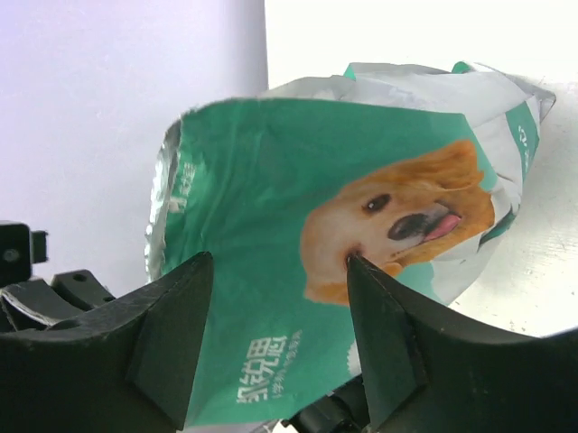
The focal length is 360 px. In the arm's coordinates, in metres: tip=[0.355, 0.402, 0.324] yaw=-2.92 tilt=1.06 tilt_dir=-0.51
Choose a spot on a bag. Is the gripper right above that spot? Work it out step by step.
Bag: at (359, 148)
Spot straight below the gripper: (302, 253)
Error right in the picture ≈ 0.009 m
Error up in the picture ≈ 0.046 m
Picture right, in the arm's axes = (cos(yaw), sin(yaw)) = (cos(-2.92), sin(-2.92)) = (-0.976, -0.220)
Picture up, in the arm's axes = (-sin(yaw), cos(yaw)) = (0.220, -0.976)
Move = error right * picture right + error up * picture up = 0.009 * (-0.976, -0.220) + 0.046 * (0.220, -0.976) = (0.001, -0.047) m
Target = tip + move = (0.355, 0.402) + (0.001, -0.047) = (0.356, 0.355) m
Distance to move = sqrt(0.001^2 + (-0.047)^2) = 0.047 m
Lined up (within 0.02 m)? 0.047 >= 0.02, so no
